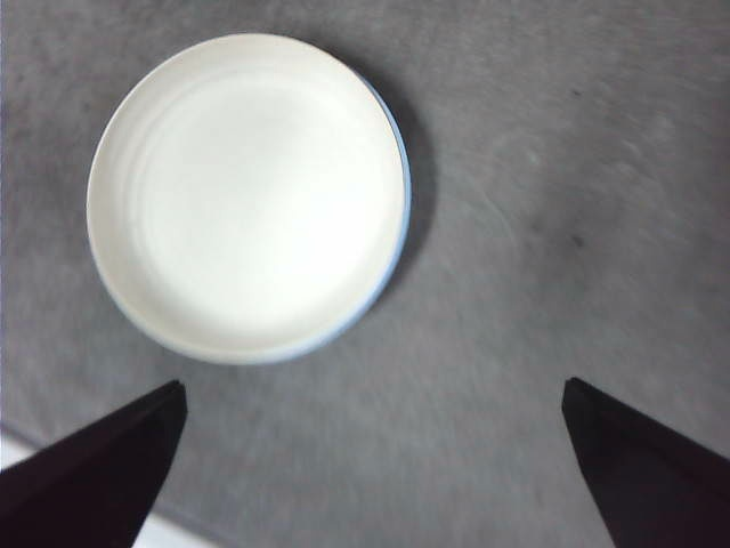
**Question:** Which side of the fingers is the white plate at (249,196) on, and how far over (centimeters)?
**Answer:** left 8.2

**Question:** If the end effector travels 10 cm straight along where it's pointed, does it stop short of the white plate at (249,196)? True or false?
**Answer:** true

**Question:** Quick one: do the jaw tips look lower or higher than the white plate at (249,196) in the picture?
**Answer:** lower

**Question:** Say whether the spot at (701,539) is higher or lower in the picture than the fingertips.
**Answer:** lower

